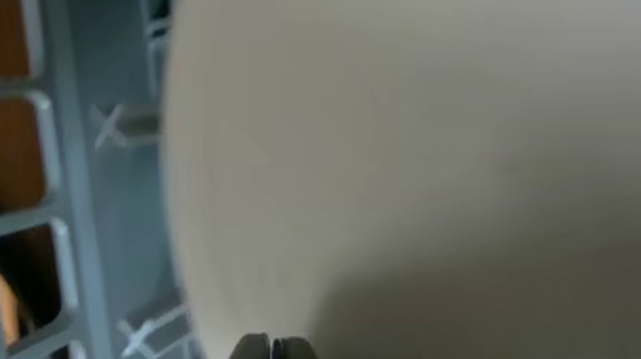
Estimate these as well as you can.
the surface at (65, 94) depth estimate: 19.0 cm
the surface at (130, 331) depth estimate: 21.3 cm
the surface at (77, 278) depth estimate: 19.5 cm
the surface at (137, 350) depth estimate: 21.7 cm
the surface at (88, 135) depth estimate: 19.7 cm
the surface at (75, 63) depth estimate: 19.3 cm
